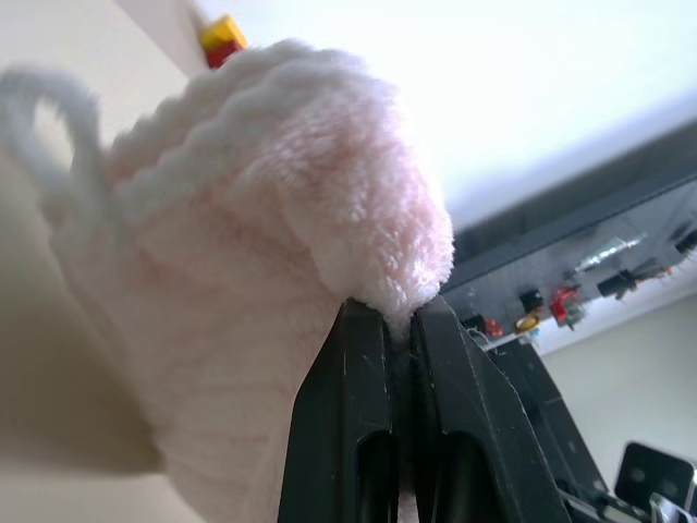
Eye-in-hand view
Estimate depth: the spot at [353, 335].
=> 7.0 centimeters
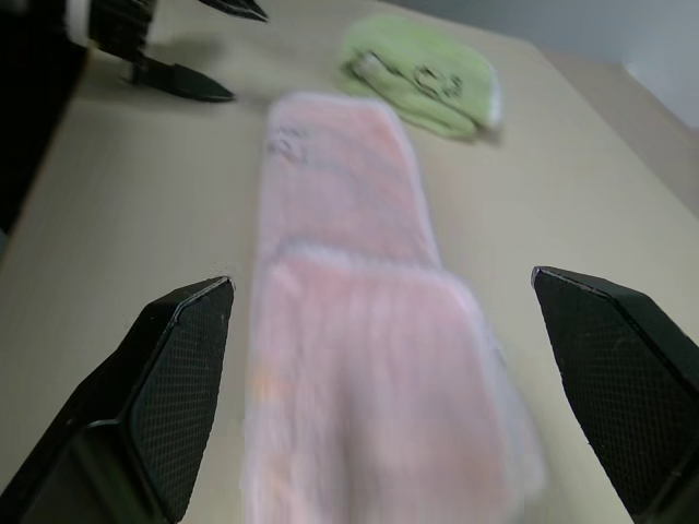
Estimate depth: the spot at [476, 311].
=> 24.4 centimeters
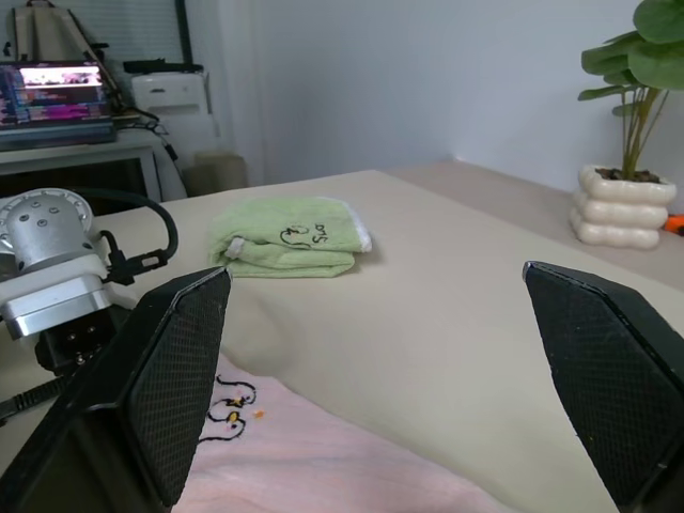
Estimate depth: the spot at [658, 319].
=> 6.8 centimeters
